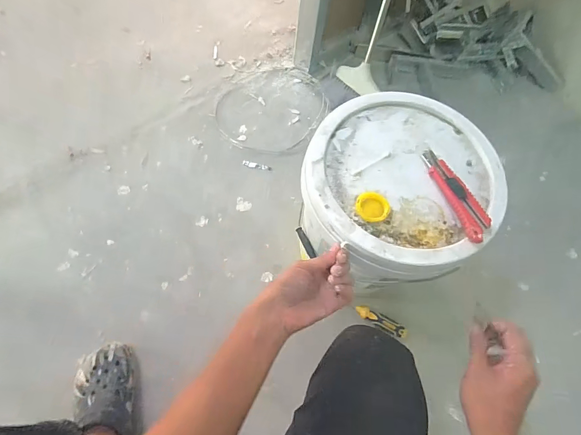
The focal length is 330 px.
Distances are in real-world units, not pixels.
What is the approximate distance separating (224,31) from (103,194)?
0.670m

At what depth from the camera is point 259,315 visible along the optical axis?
400mm

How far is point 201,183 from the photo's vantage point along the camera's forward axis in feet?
2.780

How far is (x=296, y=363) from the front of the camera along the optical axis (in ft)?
2.240

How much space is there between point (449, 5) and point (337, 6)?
359 millimetres

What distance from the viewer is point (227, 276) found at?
76.0 centimetres

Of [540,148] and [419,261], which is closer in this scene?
[419,261]

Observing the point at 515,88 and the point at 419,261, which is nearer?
the point at 419,261

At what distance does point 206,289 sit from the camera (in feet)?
2.457

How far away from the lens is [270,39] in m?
1.082

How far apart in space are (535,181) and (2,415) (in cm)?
138.4

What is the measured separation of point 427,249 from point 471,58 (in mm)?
867

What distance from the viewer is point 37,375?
0.668 m

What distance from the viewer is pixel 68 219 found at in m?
0.769

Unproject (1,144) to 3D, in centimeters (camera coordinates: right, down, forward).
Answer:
(-78.3, -19.7, 86.5)

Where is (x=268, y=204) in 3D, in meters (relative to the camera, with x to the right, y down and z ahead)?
(-0.058, -0.033, 0.850)

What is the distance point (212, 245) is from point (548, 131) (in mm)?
991

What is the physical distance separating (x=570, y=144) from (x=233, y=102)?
958mm

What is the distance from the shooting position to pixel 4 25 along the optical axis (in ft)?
3.276

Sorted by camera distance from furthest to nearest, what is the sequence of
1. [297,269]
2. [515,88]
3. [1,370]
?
[515,88], [1,370], [297,269]

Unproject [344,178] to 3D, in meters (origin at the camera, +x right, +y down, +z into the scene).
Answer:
(0.078, -0.057, 0.478)

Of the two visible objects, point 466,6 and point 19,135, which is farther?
point 466,6

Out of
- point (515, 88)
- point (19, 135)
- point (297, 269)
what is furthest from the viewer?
point (515, 88)
